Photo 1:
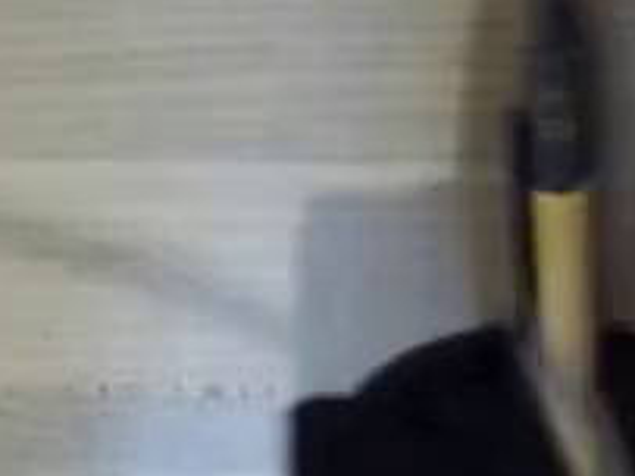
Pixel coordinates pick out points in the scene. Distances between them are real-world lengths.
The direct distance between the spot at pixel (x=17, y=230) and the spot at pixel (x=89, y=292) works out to 1.7cm.
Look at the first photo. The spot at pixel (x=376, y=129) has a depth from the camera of 19.1cm.
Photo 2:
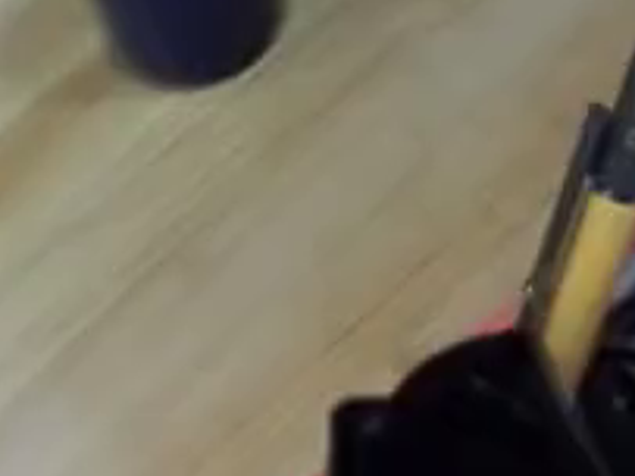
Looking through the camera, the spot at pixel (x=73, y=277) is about 43.3cm away.
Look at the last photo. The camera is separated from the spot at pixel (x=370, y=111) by 44.9cm.
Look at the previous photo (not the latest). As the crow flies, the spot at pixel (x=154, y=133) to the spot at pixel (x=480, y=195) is 5.6cm.
